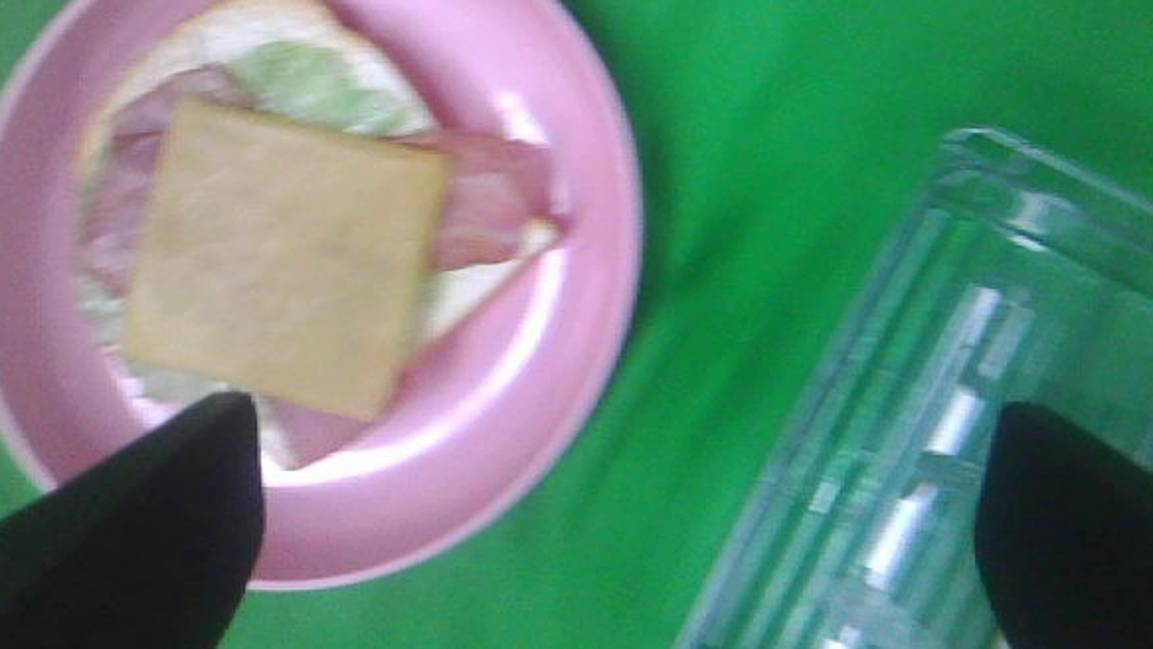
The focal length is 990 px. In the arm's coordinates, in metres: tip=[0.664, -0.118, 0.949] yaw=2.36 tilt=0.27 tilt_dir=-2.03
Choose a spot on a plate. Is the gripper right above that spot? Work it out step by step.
Plate: pixel (501, 62)
Spot straight below the gripper: (666, 238)
Offset right in the image ~ -0.054 m
Offset up in the image ~ 0.057 m
Image right, in the arm's axes = (cos(yaw), sin(yaw)) = (cos(2.36), sin(2.36)) = (-0.710, 0.704)
Image up, in the arm's axes = (-sin(yaw), cos(yaw)) = (-0.704, -0.710)
Move = offset right * image right + offset up * image up = -0.054 * (-0.710, 0.704) + 0.057 * (-0.704, -0.710) = (-0.002, -0.078) m
Goal = tip + move = (0.664, -0.118) + (-0.002, -0.078) = (0.662, -0.196) m
Distance to move = sqrt((-0.002)**2 + (-0.078)**2) = 0.078 m
Lined up (within 0.02 m)? 0.078 >= 0.02, so no
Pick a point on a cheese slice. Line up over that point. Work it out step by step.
Cheese slice: pixel (291, 230)
Spot straight below the gripper: (666, 238)
Offset right in the image ~ -0.112 m
Offset up in the image ~ 0.005 m
Image right, in the arm's axes = (cos(yaw), sin(yaw)) = (cos(2.36), sin(2.36)) = (-0.710, 0.704)
Image up, in the arm's axes = (-sin(yaw), cos(yaw)) = (-0.704, -0.710)
Move = offset right * image right + offset up * image up = -0.112 * (-0.710, 0.704) + 0.005 * (-0.704, -0.710) = (0.076, -0.082) m
Goal = tip + move = (0.664, -0.118) + (0.076, -0.082) = (0.740, -0.200) m
Distance to move = sqrt(0.076**2 + (-0.082)**2) = 0.112 m
Already lined up (within 0.02 m)? 0.112 >= 0.02, so no
